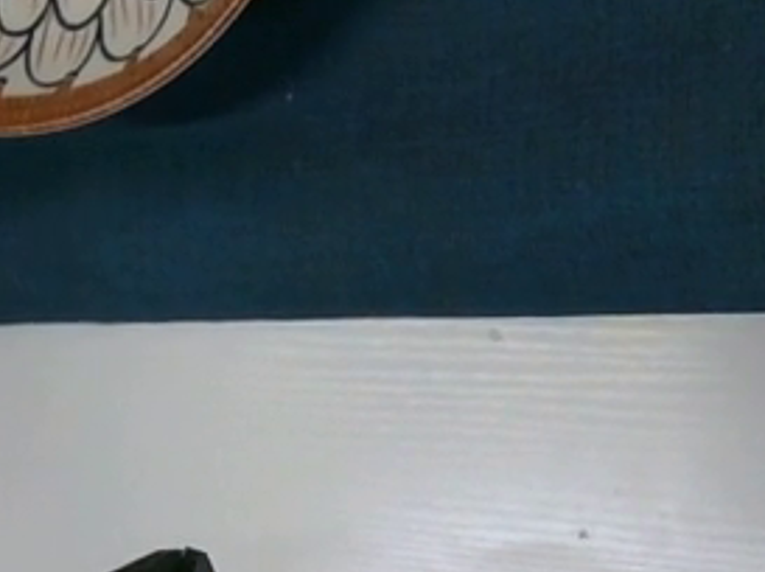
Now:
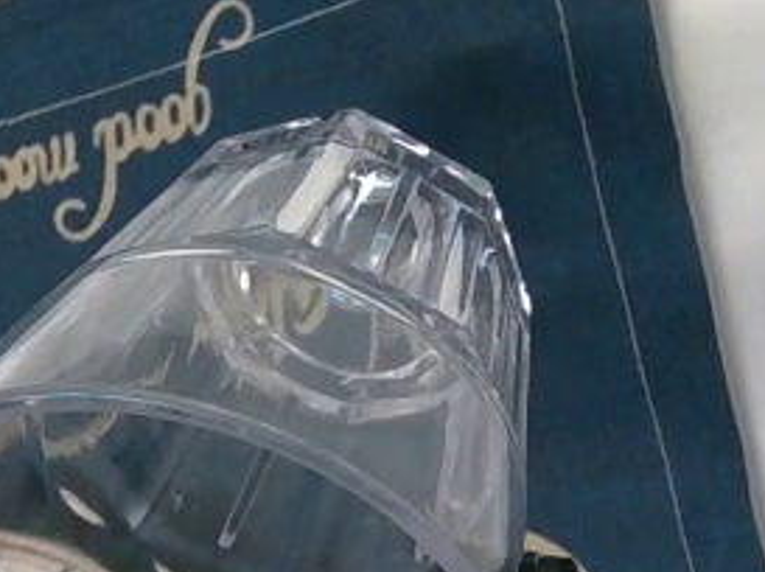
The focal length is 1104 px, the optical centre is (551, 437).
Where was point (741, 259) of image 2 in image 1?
out of view
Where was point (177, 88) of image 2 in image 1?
out of view
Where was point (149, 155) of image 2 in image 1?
out of view
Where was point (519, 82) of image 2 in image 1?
out of view
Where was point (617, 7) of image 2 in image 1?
out of view
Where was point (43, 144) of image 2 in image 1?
out of view
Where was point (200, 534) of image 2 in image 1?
out of view
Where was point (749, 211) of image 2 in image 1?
out of view
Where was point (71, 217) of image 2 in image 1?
out of view
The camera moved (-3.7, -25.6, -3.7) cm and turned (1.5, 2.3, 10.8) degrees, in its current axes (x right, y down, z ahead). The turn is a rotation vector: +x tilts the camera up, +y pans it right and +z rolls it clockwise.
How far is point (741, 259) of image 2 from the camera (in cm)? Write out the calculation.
In image 1: out of view, so can't triangulate
Depth ≈ 23.6 cm
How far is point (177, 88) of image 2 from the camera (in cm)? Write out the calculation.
In image 1: out of view, so can't triangulate
Depth ≈ 25.0 cm
